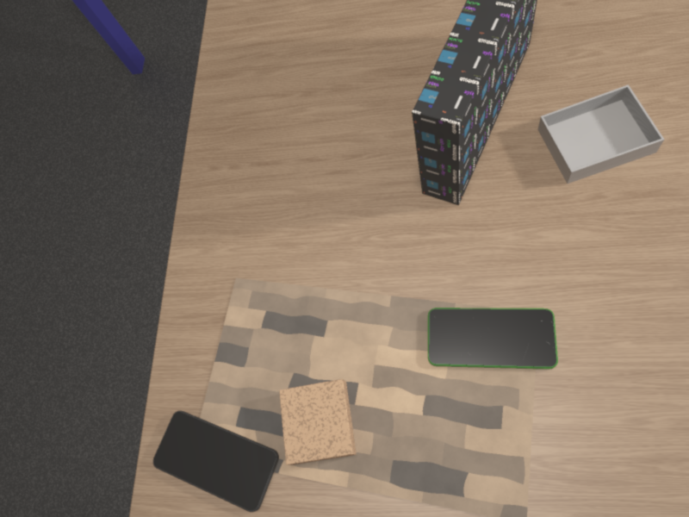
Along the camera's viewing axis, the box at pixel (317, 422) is 66cm out.
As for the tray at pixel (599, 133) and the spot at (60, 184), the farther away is the spot at (60, 184).
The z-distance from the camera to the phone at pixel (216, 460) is 69cm.
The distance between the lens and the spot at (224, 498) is 67cm.
